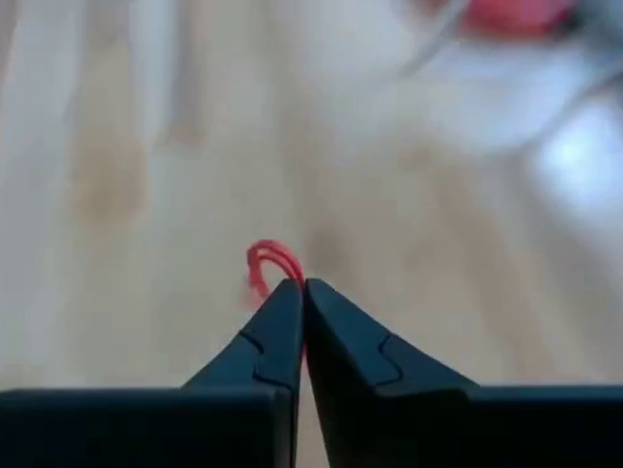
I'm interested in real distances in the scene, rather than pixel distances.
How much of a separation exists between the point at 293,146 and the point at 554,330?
188 mm

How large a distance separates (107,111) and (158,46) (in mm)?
67

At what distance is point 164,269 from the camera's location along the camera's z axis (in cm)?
21.2

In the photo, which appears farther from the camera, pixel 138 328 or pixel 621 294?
pixel 621 294

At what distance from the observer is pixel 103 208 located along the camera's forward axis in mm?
219

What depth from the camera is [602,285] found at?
0.282 m

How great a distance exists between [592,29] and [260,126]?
355 mm

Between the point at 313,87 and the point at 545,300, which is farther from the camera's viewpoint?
the point at 313,87

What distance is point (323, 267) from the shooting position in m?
0.237

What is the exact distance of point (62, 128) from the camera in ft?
0.769

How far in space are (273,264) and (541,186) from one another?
0.203 meters

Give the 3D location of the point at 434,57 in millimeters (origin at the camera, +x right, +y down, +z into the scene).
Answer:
(97, -141, 347)

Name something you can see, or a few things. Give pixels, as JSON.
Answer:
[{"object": "red rubber band", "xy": [273, 265]}]

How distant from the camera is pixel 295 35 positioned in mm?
320

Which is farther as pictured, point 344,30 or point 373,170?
point 344,30

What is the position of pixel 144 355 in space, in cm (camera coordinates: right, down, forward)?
(-7.8, 5.7, 19.2)

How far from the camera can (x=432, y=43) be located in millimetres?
355

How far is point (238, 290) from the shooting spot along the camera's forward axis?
0.218m
